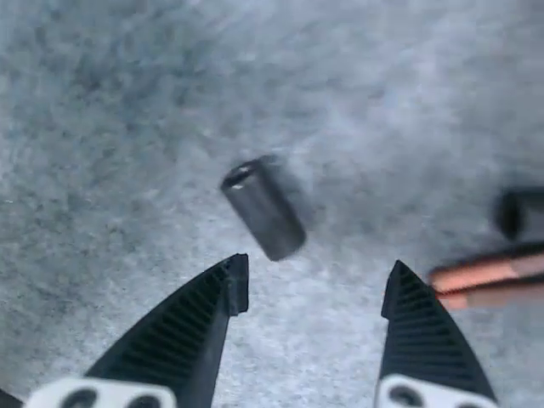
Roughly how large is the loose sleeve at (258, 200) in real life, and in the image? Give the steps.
Real size ≈ 3.7 cm
Edge pixels: (237, 167), (292, 252)
Apparent size = sqrt((292 - 237)^2 + (252 - 167)^2) = 101 px
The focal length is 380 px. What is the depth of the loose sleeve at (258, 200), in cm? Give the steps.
Distance = focal length * real size / apparent size = 380 * 3.7 / 101 = 13.9 cm
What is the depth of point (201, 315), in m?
0.100
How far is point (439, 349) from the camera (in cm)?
8.7
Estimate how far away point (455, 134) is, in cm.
13.4
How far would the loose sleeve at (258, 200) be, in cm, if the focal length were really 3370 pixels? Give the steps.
Distance = focal length * real size / apparent size = 3370 * 3.7 / 101 = 123.5 cm
